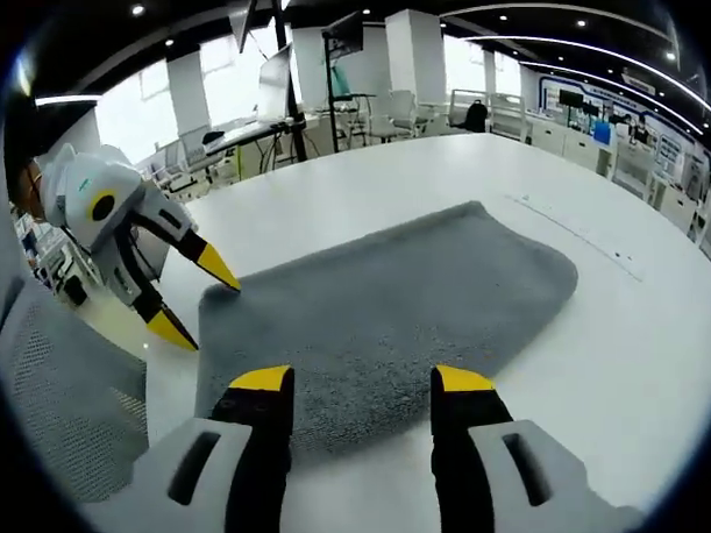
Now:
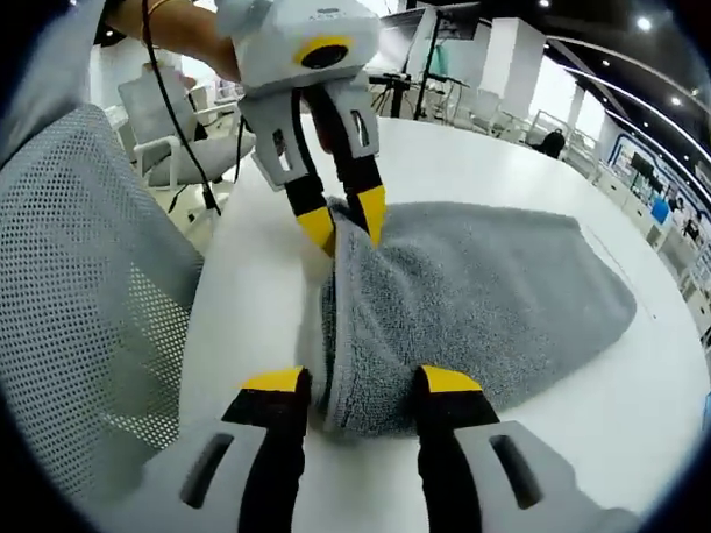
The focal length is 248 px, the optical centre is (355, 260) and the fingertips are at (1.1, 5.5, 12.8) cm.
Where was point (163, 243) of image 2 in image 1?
[113, 359]
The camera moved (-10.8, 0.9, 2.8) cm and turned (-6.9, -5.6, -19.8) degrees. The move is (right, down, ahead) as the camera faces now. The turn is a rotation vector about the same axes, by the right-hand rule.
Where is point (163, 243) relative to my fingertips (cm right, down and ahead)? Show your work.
Match in image 1: (113, 359)
Lens distortion: too large to triangulate
Depth by eye ≈ 14.8 cm
Right of the camera ≈ -14.8 cm
Down from the camera ≈ -1.3 cm
Offset = (right, down, depth) - fingertips = (-14.8, -1.3, 14.8) - (1.1, 5.5, 12.8) = (-15.9, -6.8, 2.0) cm
Would closing now pinch that exact spot? no
